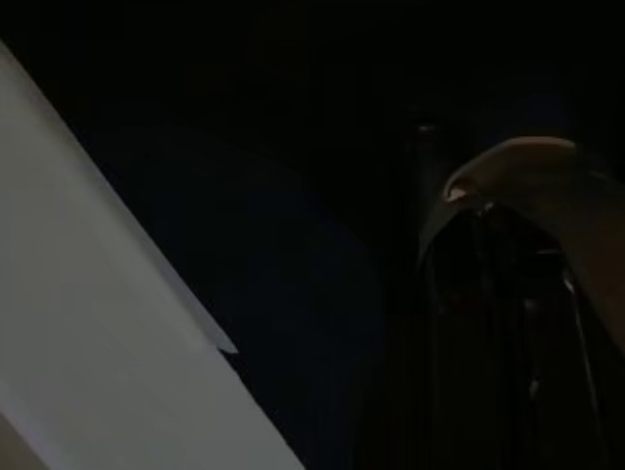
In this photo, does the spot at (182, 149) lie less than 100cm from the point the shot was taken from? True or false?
True
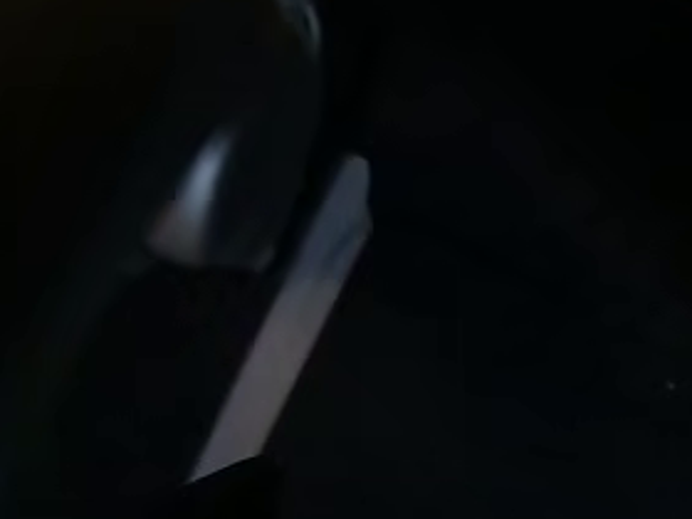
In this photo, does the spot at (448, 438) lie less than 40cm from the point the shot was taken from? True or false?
False
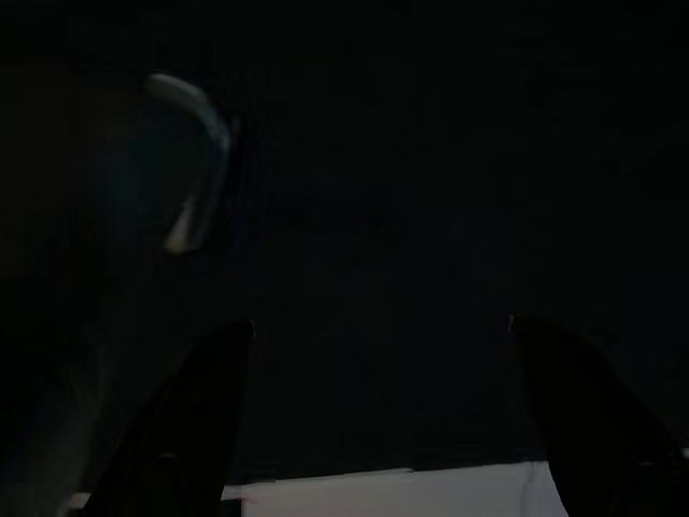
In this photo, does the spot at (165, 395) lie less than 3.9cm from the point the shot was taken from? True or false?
False
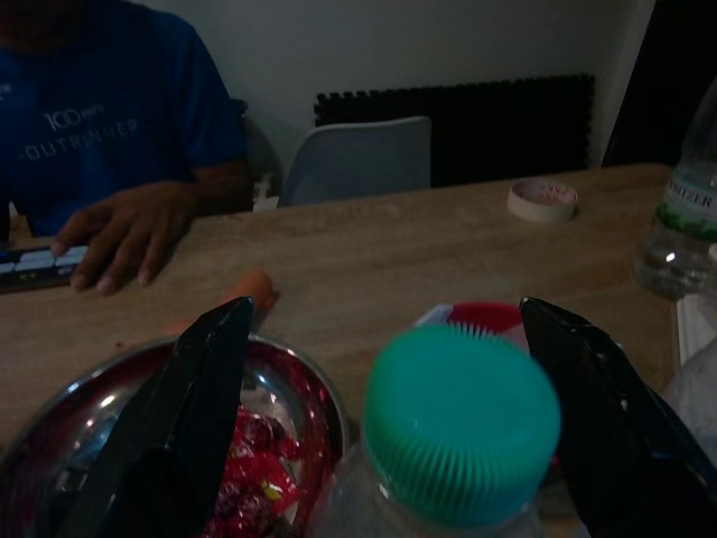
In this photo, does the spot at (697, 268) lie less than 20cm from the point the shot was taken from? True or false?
False
